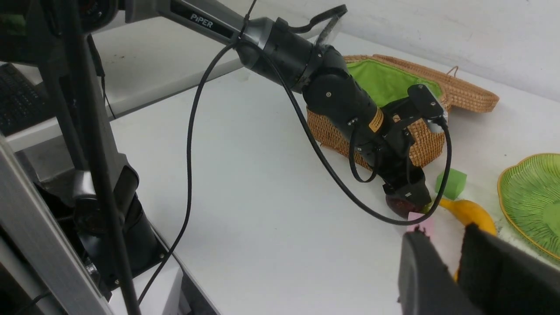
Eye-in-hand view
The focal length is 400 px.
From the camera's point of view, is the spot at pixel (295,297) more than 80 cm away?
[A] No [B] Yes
[A] No
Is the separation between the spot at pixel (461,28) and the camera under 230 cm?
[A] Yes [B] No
[A] Yes
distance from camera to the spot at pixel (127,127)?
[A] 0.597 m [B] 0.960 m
[B] 0.960 m
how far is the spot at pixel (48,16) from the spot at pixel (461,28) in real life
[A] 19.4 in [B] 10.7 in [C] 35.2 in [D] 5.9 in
[C] 35.2 in
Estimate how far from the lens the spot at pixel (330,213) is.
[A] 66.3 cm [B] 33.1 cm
[A] 66.3 cm
